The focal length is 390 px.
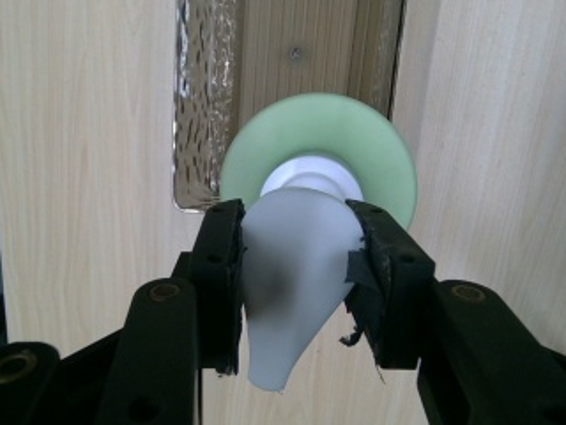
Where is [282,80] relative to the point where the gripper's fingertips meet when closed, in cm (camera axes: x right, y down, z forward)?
(-0.4, -12.4, 22.5)

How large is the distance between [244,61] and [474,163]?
216 millimetres

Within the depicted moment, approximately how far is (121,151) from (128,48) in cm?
9.8

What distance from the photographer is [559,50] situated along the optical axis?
1.000 feet

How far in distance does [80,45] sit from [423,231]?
0.369 m

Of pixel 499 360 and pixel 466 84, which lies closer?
pixel 499 360

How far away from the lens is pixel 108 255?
405mm

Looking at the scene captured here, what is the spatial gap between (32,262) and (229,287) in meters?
0.444

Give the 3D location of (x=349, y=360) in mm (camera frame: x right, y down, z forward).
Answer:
(66, 148, 389)

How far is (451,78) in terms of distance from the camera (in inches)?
12.58

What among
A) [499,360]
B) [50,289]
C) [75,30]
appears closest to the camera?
[499,360]

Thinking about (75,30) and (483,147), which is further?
(75,30)

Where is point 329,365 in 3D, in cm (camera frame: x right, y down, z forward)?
(4.7, 15.6, 39.4)

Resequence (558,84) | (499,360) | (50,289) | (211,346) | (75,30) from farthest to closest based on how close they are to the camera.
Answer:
(50,289) → (75,30) → (558,84) → (211,346) → (499,360)

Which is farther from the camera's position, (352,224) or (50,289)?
(50,289)

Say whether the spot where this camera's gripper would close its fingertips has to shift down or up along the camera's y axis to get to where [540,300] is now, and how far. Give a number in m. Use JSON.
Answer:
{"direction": "down", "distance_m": 0.069}

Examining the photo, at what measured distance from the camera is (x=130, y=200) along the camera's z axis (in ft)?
1.269

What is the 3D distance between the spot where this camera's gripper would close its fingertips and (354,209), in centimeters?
2.0

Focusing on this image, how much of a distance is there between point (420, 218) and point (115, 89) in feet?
1.022

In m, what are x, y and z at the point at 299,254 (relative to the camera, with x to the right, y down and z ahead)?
(0.004, 0.010, 0.095)

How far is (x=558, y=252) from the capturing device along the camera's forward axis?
0.337 m

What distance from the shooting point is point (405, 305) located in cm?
8.0

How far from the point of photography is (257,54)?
0.337 m

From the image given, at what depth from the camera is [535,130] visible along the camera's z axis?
31.9 centimetres

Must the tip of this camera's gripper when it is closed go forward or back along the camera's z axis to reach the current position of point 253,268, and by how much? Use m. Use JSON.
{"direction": "back", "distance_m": 0.018}

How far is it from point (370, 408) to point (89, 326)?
322mm

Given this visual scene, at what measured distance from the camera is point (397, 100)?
1.080 ft
